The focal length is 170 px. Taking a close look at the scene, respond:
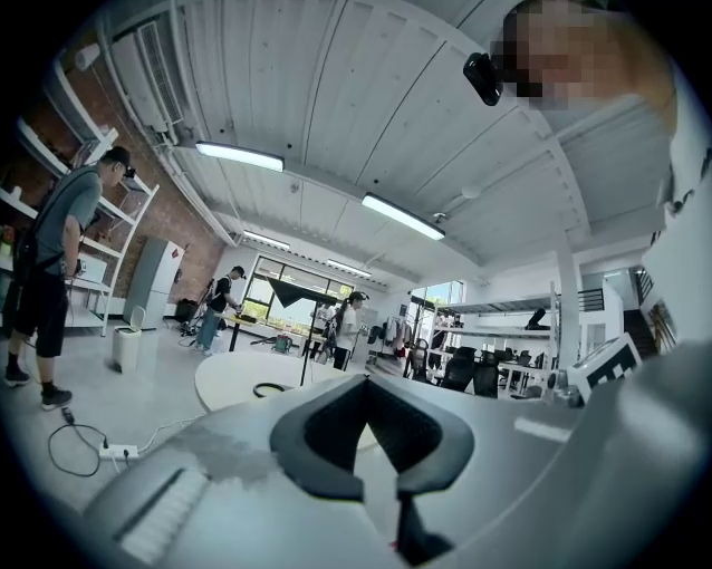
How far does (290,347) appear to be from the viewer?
4.094m

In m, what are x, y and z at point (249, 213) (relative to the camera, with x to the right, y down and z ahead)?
(-2.218, -1.482, 3.034)

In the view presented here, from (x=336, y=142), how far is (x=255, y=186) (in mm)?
1644

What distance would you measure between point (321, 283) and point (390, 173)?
375.4 centimetres

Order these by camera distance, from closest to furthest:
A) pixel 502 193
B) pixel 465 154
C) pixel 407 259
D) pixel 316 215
pixel 465 154
pixel 502 193
pixel 316 215
pixel 407 259

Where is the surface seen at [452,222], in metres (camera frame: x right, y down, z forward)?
(1.304, -0.846, 2.024)

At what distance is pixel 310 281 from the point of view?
15.820 feet

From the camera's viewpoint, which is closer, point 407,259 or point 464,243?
point 464,243

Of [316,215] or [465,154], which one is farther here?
[316,215]

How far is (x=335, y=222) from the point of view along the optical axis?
2.791 m

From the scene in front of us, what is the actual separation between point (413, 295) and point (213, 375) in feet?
16.344

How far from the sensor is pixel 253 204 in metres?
2.722

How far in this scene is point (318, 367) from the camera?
42.18 inches

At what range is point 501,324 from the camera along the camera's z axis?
191.92 inches

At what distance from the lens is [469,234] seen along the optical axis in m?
2.128

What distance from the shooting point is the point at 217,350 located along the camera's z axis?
221.0 cm

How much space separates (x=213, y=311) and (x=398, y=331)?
4.597 metres
